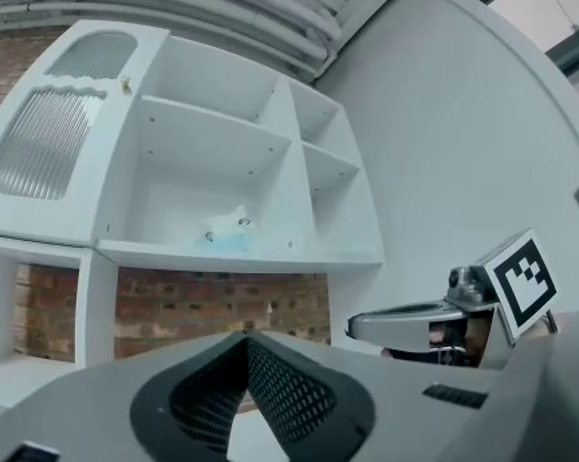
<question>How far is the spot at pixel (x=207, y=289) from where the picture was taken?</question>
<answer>564 millimetres from the camera.</answer>
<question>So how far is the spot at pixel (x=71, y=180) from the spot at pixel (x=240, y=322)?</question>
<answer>Somewhere around 581 millimetres.</answer>
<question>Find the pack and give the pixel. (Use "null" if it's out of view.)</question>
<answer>(x=225, y=236)</answer>
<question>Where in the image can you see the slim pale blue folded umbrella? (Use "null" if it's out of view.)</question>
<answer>null</answer>
